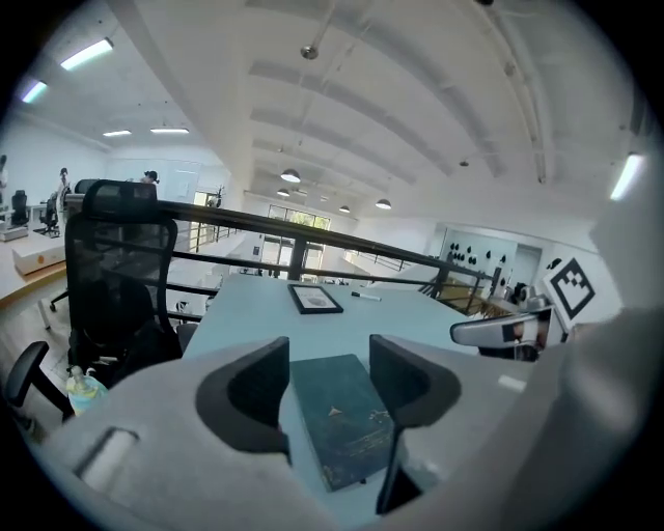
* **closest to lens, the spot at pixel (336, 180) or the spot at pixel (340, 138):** The spot at pixel (340, 138).
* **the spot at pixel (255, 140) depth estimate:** 3.65 meters.
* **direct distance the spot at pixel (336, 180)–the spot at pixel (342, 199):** 1.00 meters.
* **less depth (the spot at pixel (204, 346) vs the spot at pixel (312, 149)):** The spot at pixel (204, 346).
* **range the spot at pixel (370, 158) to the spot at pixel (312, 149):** 1.71 meters.
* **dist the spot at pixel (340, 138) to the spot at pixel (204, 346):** 4.67 meters.
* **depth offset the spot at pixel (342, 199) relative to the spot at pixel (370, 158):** 2.60 meters.
